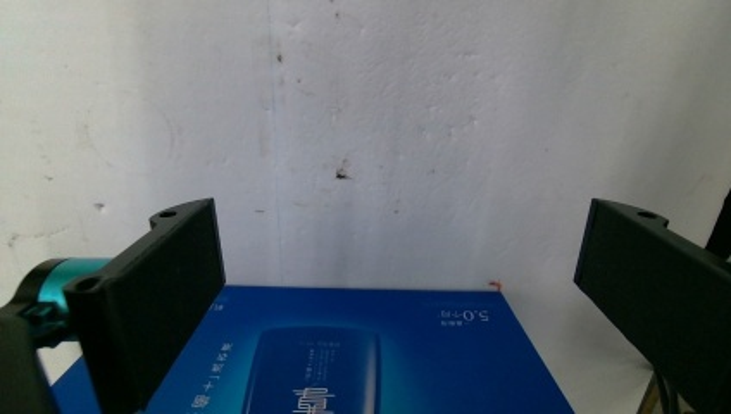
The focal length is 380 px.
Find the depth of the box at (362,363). 195 millimeters.
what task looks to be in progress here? The gripper looks to be approaching a flat-topped item with its jaws open, probably to grasp it.
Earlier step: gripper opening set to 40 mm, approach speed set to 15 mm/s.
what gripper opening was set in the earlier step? 40 mm
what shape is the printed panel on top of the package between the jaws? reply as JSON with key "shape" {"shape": "rectangular"}
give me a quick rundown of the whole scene Two black gripper jaws are open on the left and right of the view. Between them, lower down, is a blue box with white printing and a picture on it. Behind it is a whitish surface with scuffs and dark specks, and there's a teal cylindrical part by the left jaw.
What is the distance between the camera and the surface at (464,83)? 216 millimeters.
